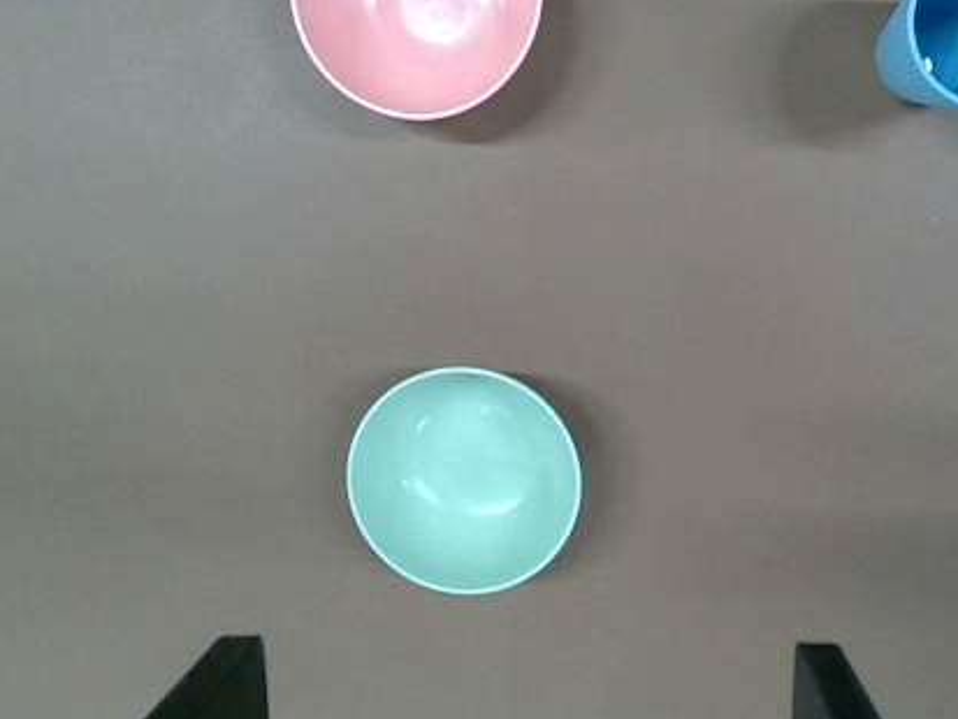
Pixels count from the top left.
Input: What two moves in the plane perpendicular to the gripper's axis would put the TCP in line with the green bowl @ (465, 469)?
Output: Left 6.8 cm, down 7.0 cm
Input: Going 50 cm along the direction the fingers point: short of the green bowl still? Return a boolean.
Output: False
